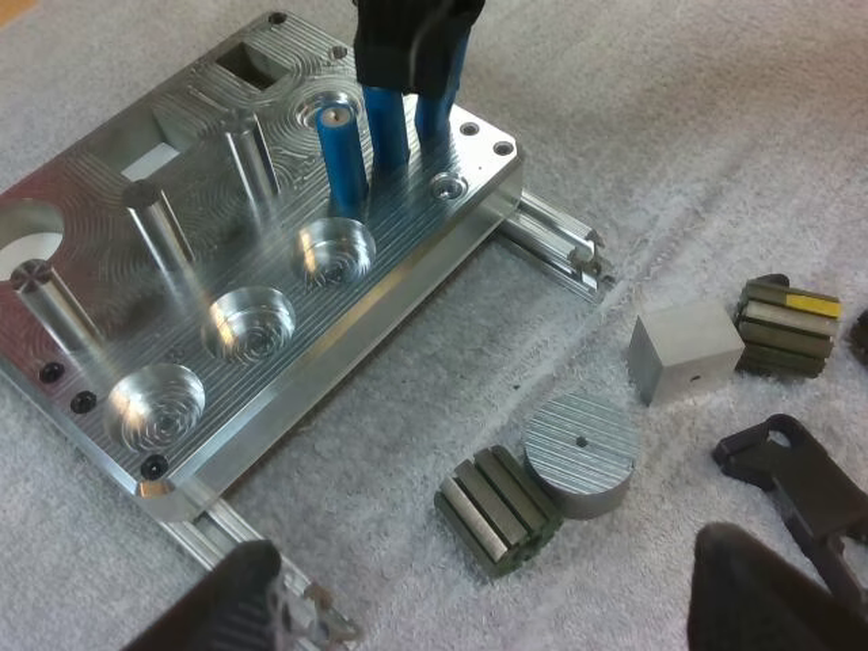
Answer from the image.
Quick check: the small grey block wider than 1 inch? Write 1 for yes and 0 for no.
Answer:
1
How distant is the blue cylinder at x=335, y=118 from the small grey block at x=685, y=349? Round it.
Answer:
7 inches.
